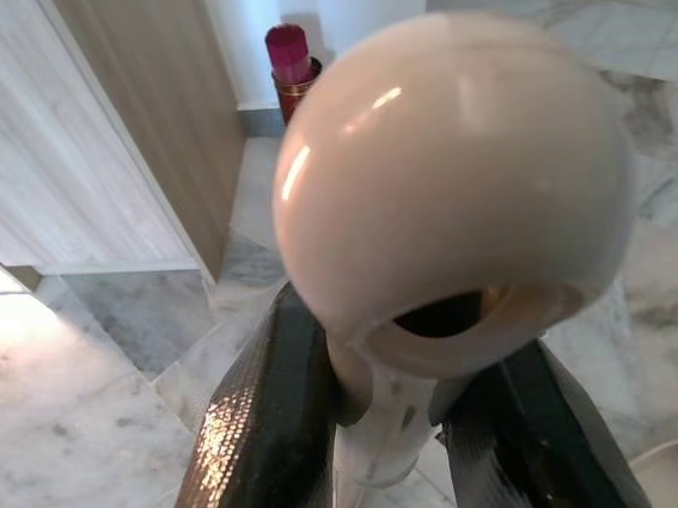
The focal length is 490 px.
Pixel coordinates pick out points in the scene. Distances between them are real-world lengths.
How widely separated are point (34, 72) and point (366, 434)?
65.9 centimetres

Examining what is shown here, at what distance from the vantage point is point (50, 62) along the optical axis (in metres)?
0.561

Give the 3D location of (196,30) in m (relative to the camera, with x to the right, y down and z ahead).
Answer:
(-0.259, -0.408, 0.881)

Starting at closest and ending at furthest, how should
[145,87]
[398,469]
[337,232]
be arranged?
[337,232]
[398,469]
[145,87]

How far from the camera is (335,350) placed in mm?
64

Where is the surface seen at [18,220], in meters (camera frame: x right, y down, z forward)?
(-0.529, -0.055, 0.798)

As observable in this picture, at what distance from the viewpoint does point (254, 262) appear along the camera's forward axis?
948 millimetres

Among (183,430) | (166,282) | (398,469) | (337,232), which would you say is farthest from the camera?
(166,282)

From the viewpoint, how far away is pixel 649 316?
32.99 inches

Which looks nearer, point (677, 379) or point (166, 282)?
point (677, 379)

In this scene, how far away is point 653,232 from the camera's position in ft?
3.017

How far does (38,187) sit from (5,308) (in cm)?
35.7

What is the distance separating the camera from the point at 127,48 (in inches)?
25.27

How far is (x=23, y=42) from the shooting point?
21.35 inches

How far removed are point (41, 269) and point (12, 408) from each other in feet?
0.847

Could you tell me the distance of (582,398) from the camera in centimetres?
6.5

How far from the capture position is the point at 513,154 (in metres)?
0.055

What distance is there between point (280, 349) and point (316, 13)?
99.6cm

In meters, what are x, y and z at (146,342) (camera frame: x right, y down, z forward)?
(-0.349, 0.161, 0.875)

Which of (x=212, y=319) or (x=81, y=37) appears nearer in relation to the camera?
(x=81, y=37)

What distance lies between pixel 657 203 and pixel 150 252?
3.266 ft

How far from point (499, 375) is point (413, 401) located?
0.50 inches

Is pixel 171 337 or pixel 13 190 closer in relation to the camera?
pixel 13 190
